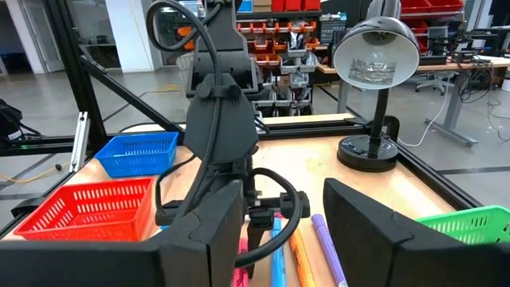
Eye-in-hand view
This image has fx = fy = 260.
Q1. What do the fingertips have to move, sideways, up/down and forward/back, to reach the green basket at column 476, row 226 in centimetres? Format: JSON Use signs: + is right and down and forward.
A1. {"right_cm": 27.6, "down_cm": 16.0, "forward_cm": 17.7}

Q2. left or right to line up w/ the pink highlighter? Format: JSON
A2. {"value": "left"}

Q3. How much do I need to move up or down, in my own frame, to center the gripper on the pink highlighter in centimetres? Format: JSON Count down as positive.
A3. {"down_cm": 19.9}

